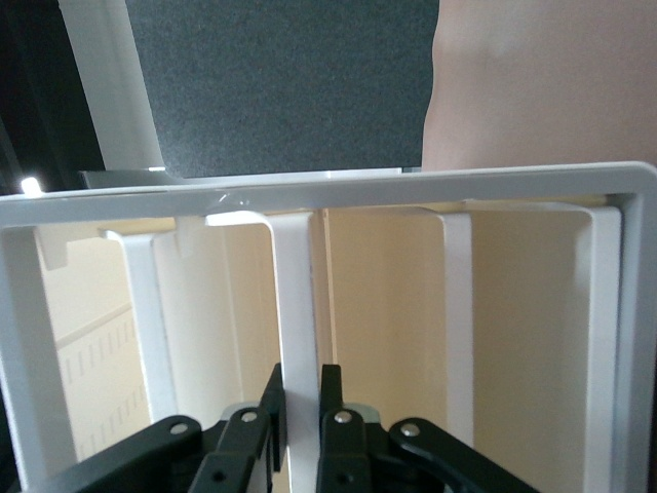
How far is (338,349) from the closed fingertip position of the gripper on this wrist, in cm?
6.5

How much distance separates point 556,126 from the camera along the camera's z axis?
9.83 inches

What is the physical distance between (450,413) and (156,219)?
0.156 metres

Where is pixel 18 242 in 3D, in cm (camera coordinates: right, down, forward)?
(-13.5, -0.3, 17.0)

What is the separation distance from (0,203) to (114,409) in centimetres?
14.0

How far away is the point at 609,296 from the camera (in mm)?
177

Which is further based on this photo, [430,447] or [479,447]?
[479,447]

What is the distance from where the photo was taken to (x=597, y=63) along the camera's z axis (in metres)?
0.210

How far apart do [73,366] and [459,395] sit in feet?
0.639

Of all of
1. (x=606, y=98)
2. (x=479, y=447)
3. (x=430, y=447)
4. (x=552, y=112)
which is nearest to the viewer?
(x=430, y=447)

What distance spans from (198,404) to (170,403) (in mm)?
20

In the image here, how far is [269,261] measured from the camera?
0.763 feet

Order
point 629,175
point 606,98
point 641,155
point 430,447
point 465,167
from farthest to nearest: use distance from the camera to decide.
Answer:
point 465,167
point 606,98
point 641,155
point 629,175
point 430,447

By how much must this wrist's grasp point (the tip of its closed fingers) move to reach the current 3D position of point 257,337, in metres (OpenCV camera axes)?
(-0.033, -0.012, 0.068)

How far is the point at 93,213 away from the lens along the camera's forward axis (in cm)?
15.9

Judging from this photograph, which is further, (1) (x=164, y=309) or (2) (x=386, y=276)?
(2) (x=386, y=276)

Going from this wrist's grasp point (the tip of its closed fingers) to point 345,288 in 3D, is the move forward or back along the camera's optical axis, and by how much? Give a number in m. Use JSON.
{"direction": "forward", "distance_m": 0.053}

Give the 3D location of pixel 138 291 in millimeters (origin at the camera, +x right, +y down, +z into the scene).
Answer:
(-79, 16, 162)

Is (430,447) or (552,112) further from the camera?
(552,112)

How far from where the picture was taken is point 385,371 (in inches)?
8.95

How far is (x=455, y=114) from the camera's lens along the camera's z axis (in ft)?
1.462

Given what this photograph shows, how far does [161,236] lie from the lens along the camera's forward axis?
0.542 ft

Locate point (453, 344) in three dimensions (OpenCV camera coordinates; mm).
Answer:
(54, 42, 177)

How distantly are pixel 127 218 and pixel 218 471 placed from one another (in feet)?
0.362

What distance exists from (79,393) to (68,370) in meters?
0.016

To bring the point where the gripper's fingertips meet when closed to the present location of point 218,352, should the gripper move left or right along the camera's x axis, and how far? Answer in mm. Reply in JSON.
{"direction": "left", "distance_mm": 49}

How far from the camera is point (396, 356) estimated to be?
0.728 feet
